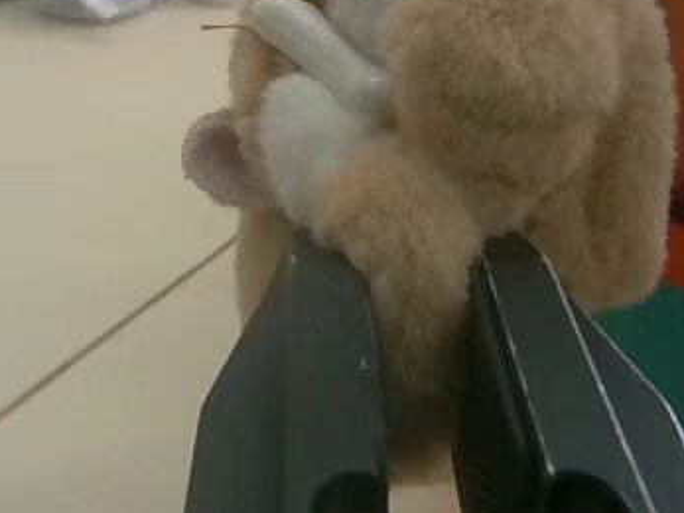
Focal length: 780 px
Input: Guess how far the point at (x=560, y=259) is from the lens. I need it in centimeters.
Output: Around 9.4 cm
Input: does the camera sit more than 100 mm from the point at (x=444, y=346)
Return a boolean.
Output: False
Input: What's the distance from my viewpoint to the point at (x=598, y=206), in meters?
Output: Around 0.093 m
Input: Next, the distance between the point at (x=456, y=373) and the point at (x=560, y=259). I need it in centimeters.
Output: Around 2.7 cm
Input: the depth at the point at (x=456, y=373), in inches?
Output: Around 3.0 in
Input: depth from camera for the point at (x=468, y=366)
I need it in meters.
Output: Around 0.074 m
